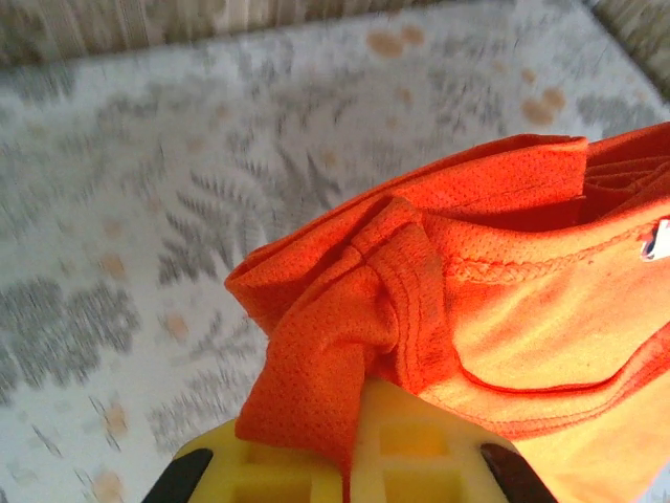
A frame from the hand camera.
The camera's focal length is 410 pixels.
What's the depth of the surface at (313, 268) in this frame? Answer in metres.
around 0.084 metres
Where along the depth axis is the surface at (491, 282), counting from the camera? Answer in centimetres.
around 9.1 centimetres
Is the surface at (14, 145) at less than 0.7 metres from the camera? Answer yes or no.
yes
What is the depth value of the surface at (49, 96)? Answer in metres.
around 0.305 metres
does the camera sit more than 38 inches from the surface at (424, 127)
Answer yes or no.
no
